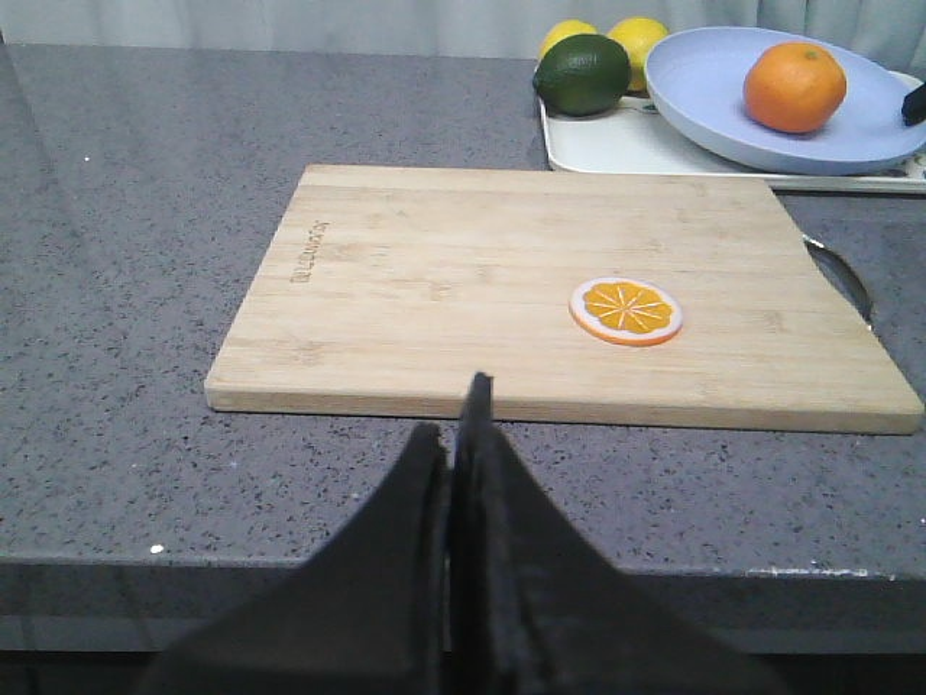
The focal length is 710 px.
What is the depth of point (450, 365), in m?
0.341
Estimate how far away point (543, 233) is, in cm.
44.3
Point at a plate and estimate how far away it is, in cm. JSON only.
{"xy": [699, 65], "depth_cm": 64.7}
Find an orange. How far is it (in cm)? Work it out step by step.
Position in the image: (796, 83)
Edges: (795, 42), (795, 132)
Apparent size = 132 - 42 = 90 px
Physical size: about 7.3 cm
Depth = focal length * physical size / apparent size = 710 * 7.3 / 90 = 57.6 cm
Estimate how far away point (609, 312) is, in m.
0.371
